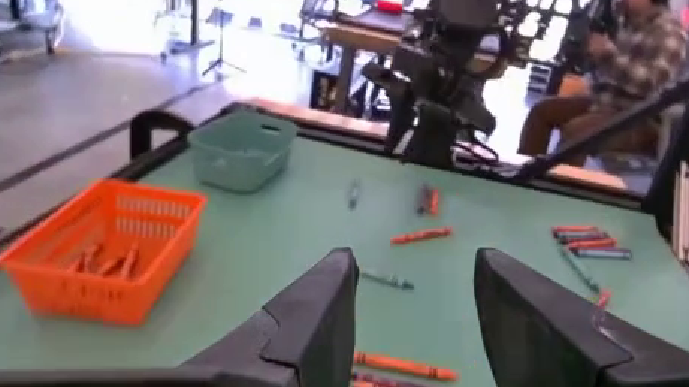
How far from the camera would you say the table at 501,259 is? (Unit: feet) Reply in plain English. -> Estimated at 0.3 ft.
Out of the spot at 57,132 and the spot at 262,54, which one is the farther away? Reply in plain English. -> I think the spot at 262,54.
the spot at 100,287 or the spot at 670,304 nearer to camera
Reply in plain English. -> The spot at 100,287 is closest.
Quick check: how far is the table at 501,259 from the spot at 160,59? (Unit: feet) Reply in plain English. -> 13.5 ft or so.
